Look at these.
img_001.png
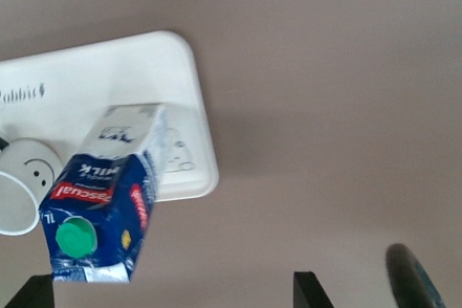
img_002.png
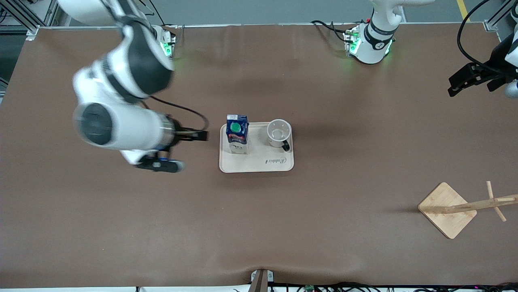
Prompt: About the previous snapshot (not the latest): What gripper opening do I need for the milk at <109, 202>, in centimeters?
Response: 9.3 cm.

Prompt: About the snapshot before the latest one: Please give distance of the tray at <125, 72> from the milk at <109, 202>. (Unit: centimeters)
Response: 19.9 cm.

